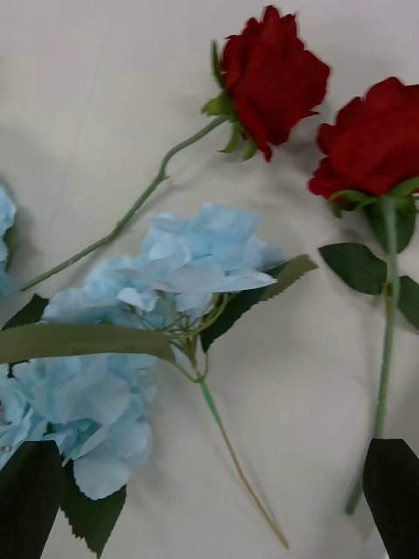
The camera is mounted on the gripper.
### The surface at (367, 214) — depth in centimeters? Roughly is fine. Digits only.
24

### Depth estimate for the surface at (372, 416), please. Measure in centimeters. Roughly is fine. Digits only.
26

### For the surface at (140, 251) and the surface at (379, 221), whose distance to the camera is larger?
surface at (140, 251)

